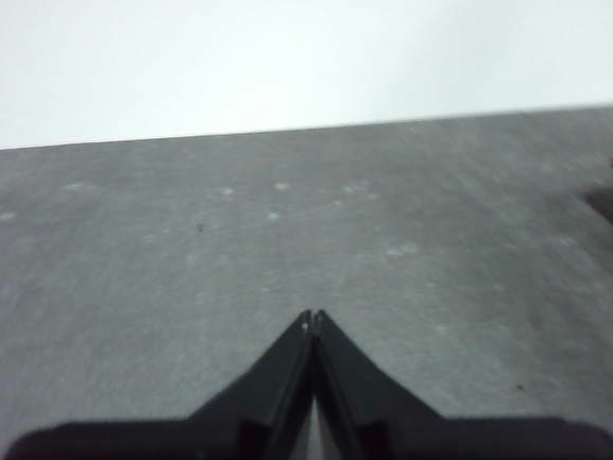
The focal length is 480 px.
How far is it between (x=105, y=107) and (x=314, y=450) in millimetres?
568

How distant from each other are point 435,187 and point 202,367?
0.345 m

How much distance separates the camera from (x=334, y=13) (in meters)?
0.650

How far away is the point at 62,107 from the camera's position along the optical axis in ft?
2.175

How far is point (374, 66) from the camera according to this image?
0.694 m

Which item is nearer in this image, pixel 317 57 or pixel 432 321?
pixel 432 321

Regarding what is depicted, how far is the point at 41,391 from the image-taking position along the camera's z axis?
1.037ft

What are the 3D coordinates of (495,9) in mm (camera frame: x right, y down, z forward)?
(265, -310, 676)

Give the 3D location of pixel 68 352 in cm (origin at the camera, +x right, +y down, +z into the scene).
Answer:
(-16.8, 8.6, 34.5)

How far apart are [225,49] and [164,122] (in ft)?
0.448

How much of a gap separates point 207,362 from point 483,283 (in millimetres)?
233

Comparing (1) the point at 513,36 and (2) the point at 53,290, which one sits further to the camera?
(1) the point at 513,36

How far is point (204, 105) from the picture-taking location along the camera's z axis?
0.688m

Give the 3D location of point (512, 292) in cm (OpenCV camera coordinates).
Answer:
(16.8, 5.1, 39.3)

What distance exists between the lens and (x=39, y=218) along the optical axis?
1.675ft

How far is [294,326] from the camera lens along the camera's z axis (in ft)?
0.391

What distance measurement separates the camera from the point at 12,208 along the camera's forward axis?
53.0 cm

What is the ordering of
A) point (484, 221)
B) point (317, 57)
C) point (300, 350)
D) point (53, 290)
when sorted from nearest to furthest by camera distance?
point (300, 350), point (53, 290), point (484, 221), point (317, 57)

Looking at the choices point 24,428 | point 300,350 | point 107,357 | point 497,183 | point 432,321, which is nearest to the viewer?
point 300,350

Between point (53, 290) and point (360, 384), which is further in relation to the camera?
point (53, 290)

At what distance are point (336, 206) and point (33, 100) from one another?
44.3 centimetres

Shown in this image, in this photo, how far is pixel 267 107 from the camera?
70.2 cm

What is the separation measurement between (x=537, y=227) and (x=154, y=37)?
0.518 meters
